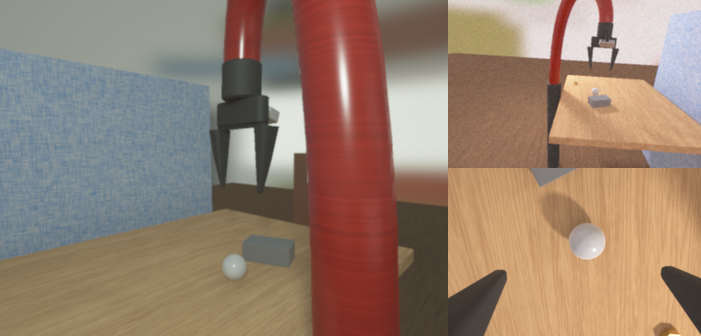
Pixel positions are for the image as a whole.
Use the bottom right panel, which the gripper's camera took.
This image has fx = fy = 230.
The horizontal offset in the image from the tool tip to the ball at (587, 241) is 1.2 centimetres right.
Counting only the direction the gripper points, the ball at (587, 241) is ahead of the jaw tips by 11.3 centimetres.
